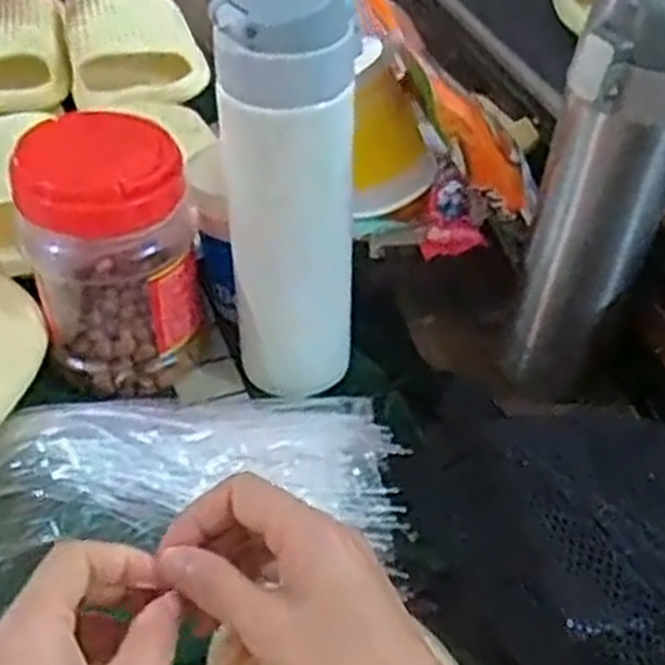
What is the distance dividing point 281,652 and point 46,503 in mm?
188

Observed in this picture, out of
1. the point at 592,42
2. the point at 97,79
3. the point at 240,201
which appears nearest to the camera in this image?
the point at 592,42

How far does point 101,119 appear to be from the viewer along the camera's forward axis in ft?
1.598

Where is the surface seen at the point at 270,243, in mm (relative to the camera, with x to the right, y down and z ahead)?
(-31, -44, 468)

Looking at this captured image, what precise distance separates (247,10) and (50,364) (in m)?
0.244

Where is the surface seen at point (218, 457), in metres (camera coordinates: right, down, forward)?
(-0.056, 0.061, 0.454)

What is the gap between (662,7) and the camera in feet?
1.328

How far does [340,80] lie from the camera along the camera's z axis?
0.428 m

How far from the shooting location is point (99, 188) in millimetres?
466

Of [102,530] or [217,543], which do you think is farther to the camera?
[102,530]

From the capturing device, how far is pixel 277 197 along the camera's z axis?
45.0 cm

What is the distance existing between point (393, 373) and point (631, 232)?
156 mm

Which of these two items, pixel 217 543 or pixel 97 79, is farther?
pixel 97 79

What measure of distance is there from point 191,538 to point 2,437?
179mm

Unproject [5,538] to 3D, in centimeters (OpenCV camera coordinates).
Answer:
(-16.0, 10.1, 45.3)

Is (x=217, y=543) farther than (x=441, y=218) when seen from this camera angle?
No

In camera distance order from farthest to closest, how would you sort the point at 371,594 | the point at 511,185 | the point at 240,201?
the point at 511,185 > the point at 240,201 > the point at 371,594

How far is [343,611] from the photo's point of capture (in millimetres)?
329

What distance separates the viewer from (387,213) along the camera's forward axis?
56.3cm

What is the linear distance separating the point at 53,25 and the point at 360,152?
0.337m

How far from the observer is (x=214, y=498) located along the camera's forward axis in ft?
1.203

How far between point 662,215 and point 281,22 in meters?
0.222

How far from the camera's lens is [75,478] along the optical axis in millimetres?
471
